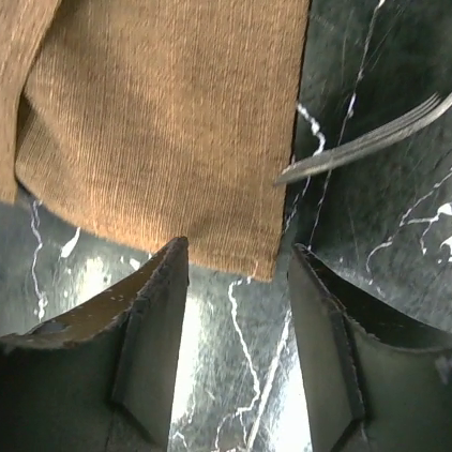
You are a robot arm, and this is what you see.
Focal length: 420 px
| the napkin at column 161, row 99 depth along approach from fingertips | 3.8 cm |
| gripper lateral delta to the napkin at column 161, row 99 | left: 2.5 cm |
| the fork at column 406, row 120 left/right of gripper | right |
